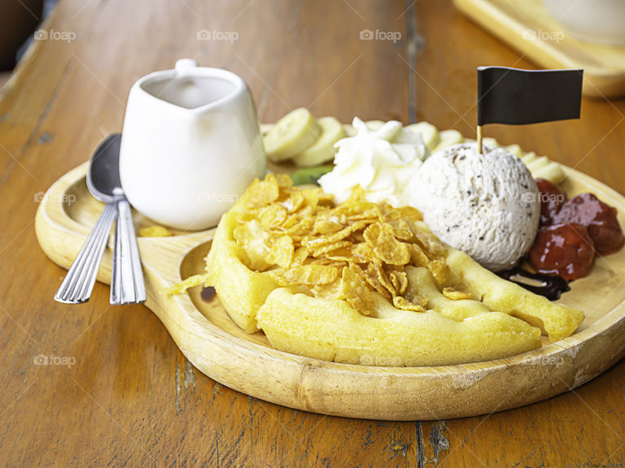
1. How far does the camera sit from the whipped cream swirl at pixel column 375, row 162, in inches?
About 21.0 inches.
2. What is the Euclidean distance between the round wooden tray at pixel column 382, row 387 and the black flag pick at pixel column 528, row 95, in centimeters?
I'd say 16.4 centimeters.
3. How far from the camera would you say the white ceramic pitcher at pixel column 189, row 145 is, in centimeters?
Estimated at 51.7 centimeters.
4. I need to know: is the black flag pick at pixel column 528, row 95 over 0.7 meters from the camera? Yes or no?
No
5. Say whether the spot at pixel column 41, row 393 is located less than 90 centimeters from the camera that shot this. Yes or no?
Yes
